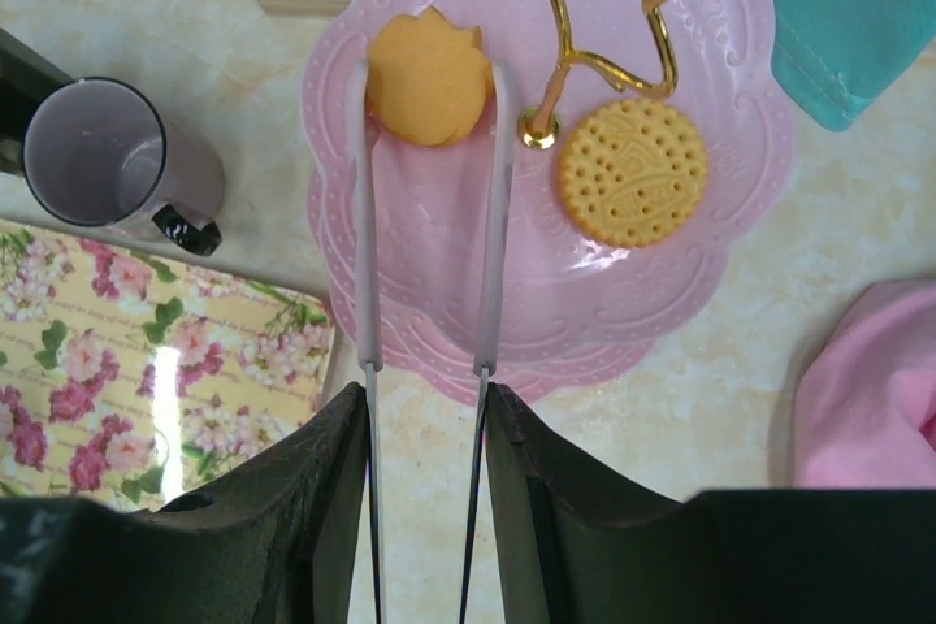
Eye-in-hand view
Q1. If the two vertical halves of the frame changed places, would the part of the yellow flowery tray @ (121, 367) be found to the right of the centre line?
A1. yes

Q2. Annotating this image, I draw a line starting at the round orange biscuit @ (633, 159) and ending at the gripper. Does it head left or right?
A2. left

